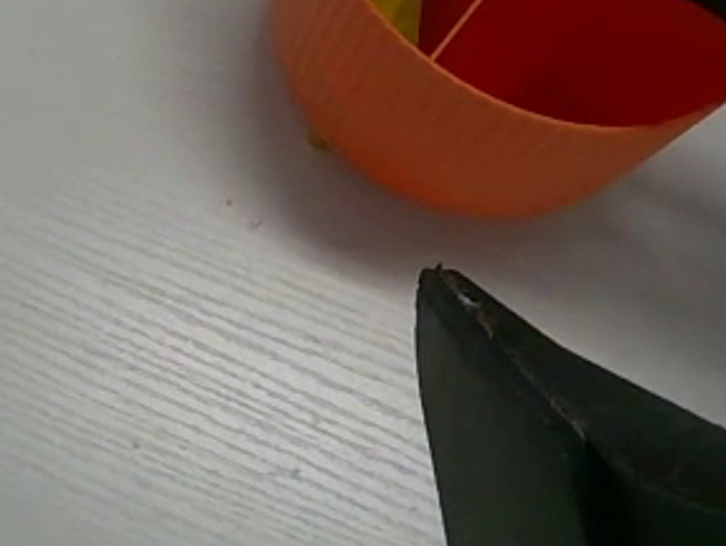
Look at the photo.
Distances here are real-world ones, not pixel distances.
Straight-line distance, pixel (430, 336) to pixel (656, 237): 25.9 centimetres.
Pixel (656, 237) is farther from the camera than pixel (417, 506) by 5.6 centimetres.
Between pixel (430, 336) and pixel (128, 44), the one closer to the camera is pixel (430, 336).
From the lens, pixel (402, 382) is about 33.6 centimetres away.
